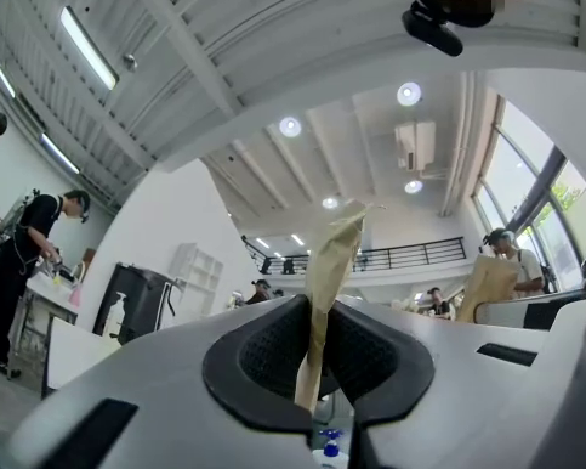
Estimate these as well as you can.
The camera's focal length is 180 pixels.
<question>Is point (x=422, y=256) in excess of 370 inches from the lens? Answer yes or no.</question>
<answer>no</answer>
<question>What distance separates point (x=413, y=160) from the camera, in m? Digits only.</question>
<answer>3.997</answer>
